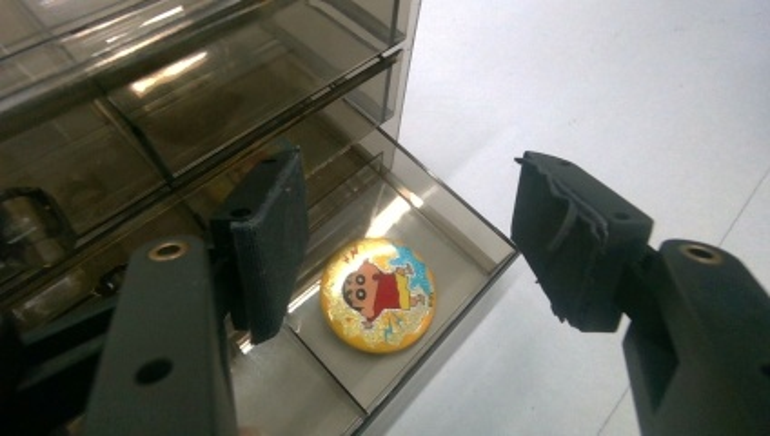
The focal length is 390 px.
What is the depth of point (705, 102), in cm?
22.7
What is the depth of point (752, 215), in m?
0.190
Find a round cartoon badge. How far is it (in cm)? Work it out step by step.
Pixel: (378, 287)
Edge pixels: (377, 238), (377, 351)
Size in the image = 351 - 238 = 113 px
Actual size: about 4.1 cm
Distance = focal length * actual size / size in the image = 390 * 4.1 / 113 = 14.2 cm
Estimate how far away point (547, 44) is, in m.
0.239
